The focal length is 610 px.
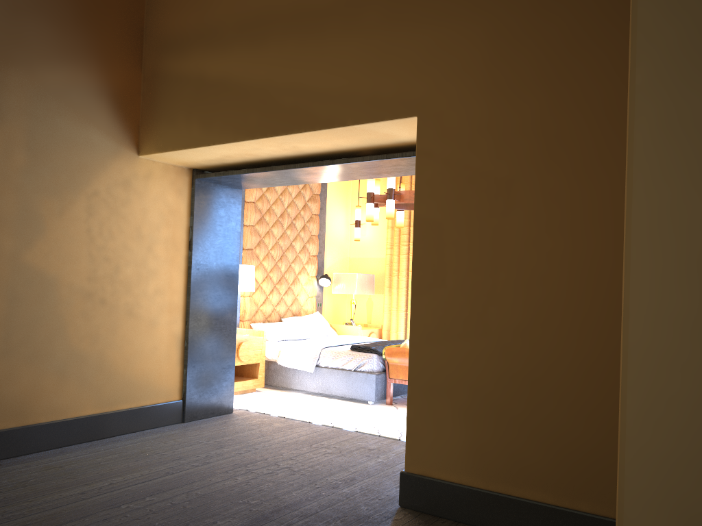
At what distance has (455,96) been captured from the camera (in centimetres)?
332

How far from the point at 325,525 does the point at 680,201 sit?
289cm

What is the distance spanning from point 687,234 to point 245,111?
3.94 metres

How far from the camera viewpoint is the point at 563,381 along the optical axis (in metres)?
2.95

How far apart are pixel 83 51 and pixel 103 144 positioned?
674 mm

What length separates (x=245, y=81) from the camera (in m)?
4.21

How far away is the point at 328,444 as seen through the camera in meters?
4.71

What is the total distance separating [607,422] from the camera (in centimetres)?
283

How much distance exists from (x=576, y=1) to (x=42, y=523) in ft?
12.0

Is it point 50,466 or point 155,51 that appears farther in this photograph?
point 155,51

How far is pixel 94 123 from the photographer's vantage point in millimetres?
4510

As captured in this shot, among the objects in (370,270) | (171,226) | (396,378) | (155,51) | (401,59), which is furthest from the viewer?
(370,270)

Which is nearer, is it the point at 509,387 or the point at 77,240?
the point at 509,387

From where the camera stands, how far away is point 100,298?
458 centimetres

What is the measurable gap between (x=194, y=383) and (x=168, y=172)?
6.01 ft

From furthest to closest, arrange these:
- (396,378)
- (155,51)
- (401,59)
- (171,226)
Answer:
1. (396,378)
2. (171,226)
3. (155,51)
4. (401,59)

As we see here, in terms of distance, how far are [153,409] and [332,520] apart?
2.37m

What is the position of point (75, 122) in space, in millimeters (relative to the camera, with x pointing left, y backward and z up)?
(1988, -4379, 1102)

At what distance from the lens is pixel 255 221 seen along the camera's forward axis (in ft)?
24.9

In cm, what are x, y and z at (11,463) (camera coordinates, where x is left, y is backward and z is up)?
(219, -392, -121)

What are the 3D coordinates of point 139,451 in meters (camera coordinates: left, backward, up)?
(1.50, -4.30, -1.25)

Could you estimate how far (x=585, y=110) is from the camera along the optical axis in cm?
294

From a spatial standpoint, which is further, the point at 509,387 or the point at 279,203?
the point at 279,203
